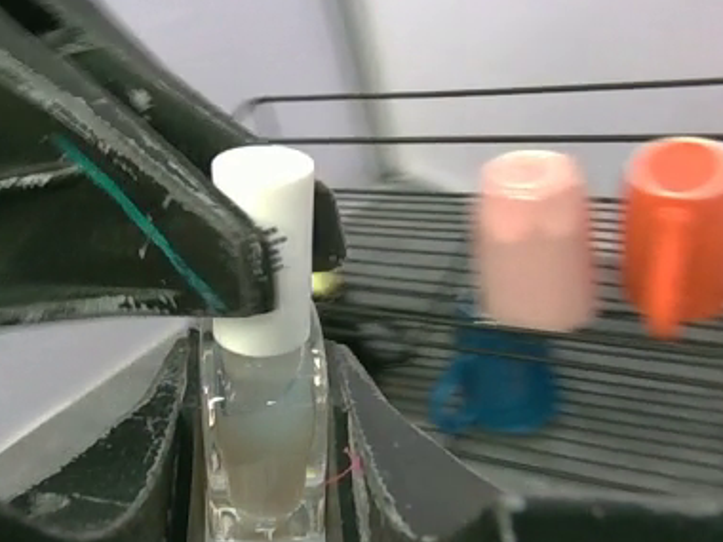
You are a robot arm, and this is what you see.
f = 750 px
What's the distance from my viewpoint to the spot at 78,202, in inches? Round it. 4 inches
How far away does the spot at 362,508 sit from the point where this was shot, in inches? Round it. 4 inches
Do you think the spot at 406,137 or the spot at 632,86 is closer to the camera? the spot at 632,86
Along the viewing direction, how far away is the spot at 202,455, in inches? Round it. 5 inches
